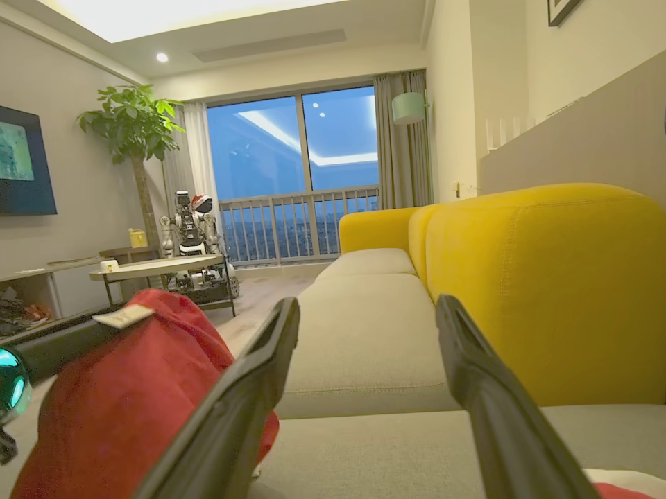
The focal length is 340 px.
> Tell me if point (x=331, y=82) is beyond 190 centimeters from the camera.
Yes
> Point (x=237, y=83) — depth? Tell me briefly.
The range from the camera to point (x=237, y=83) is 3.518 meters.
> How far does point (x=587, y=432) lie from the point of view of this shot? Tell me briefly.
From where the picture was taken, point (x=587, y=432) is about 0.374 meters away.
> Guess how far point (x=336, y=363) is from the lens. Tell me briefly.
Looking through the camera, point (x=336, y=363) is about 0.688 meters away.
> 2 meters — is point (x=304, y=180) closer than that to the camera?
No
